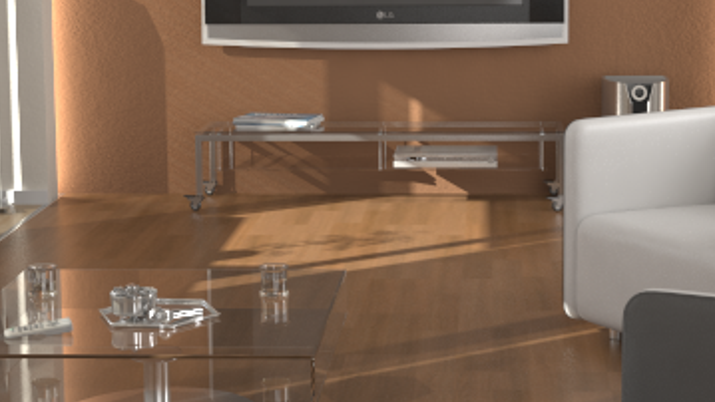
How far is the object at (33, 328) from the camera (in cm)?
421.8
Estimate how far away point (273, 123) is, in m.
7.569
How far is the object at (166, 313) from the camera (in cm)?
439.9
